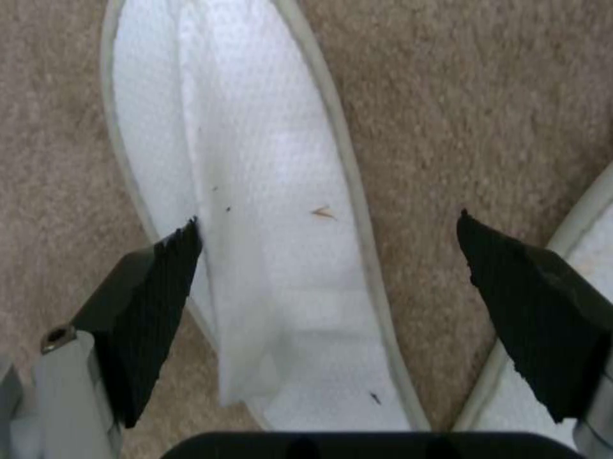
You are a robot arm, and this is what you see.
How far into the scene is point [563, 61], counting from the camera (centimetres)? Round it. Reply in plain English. Point [563, 61] has a depth from the camera of 13cm.
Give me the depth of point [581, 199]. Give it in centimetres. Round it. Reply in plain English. Point [581, 199] sits 13cm from the camera.
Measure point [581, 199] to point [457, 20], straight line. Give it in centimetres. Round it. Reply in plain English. In the real scene, point [581, 199] and point [457, 20] are separated by 8cm, point to point.
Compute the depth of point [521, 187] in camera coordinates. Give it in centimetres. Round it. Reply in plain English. The distance between the lens and point [521, 187] is 14cm.
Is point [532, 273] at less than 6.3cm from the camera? no
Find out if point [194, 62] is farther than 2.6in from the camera yes
